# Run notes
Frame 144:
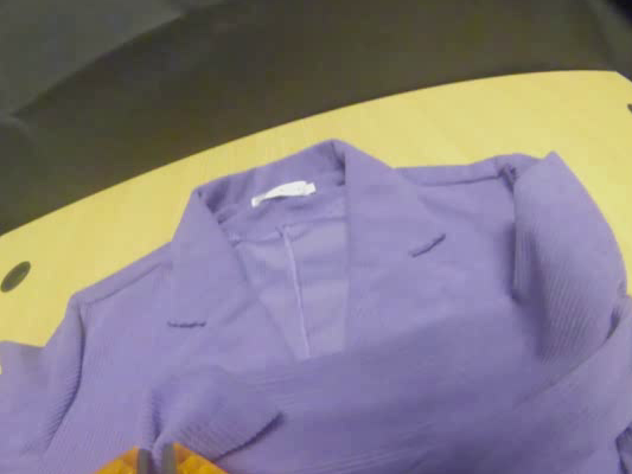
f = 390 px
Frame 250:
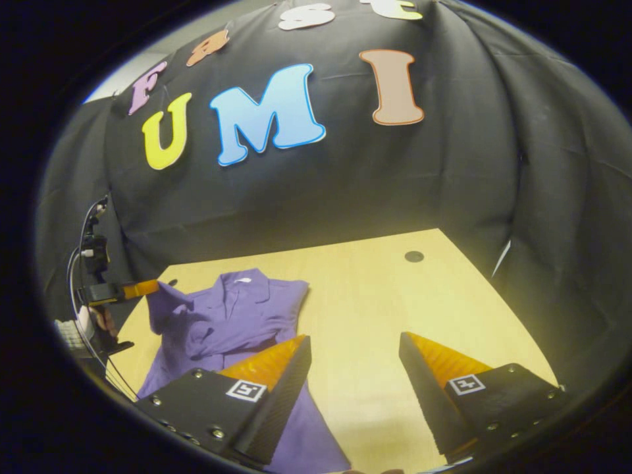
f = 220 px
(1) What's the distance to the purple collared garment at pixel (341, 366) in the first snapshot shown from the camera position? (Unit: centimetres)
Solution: 18.9 cm
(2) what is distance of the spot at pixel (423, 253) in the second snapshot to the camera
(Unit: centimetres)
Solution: 54.2 cm
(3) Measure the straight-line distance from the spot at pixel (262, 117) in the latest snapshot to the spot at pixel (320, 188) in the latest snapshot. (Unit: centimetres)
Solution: 30.4 cm
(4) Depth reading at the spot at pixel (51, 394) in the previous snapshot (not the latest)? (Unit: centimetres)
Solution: 20.5 cm
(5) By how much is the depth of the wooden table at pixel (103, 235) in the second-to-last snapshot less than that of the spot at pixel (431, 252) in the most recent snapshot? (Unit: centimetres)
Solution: 16.3 cm
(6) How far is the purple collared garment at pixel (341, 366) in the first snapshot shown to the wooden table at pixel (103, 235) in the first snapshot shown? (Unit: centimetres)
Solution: 32.1 cm
